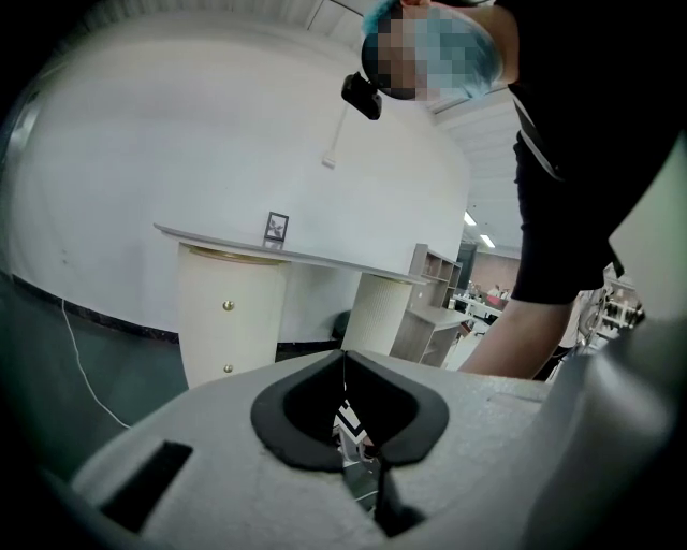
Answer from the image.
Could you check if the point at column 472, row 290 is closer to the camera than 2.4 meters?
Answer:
no
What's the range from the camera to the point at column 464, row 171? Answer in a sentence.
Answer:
The depth of the point at column 464, row 171 is 1.65 meters.
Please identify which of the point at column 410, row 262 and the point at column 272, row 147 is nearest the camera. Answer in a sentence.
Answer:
Of the point at column 410, row 262 and the point at column 272, row 147, the lower depth value goes to the point at column 272, row 147.
